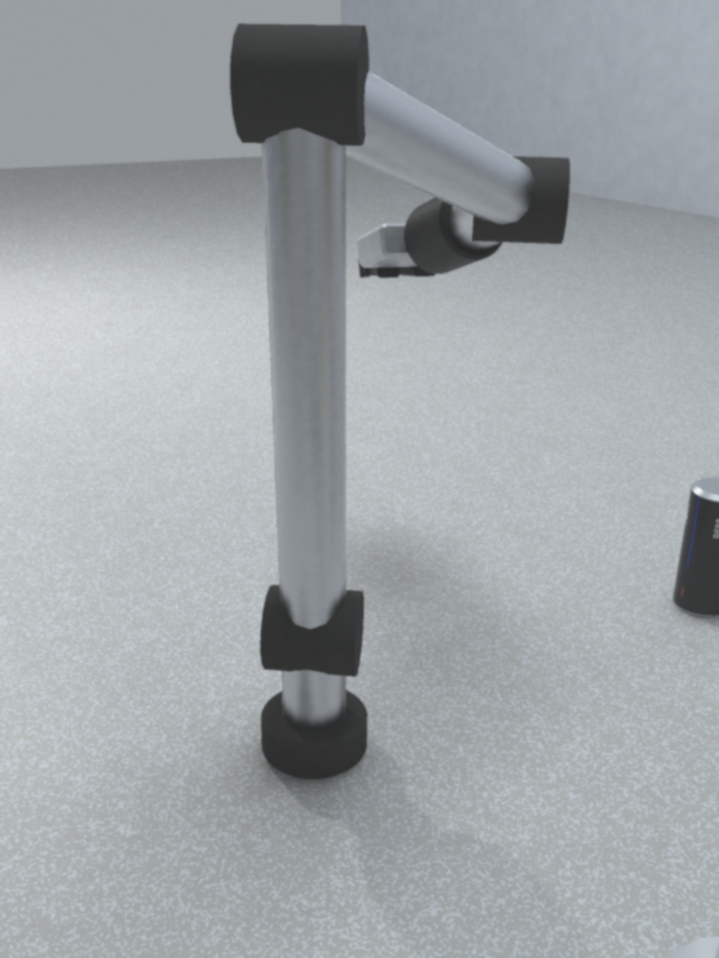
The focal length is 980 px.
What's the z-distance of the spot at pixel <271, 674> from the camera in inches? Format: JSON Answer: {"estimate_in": 34.7}
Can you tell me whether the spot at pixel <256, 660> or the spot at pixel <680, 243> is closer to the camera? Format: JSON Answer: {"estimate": "spot at pixel <256, 660>"}
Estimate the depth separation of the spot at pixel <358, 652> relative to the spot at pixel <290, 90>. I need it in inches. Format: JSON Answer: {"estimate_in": 8.1}
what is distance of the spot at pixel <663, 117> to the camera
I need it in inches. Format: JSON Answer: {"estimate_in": 137.2}
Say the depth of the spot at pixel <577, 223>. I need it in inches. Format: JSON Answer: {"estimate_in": 126.9}
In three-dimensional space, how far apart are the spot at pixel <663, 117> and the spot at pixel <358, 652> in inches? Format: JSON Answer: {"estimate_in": 128.9}
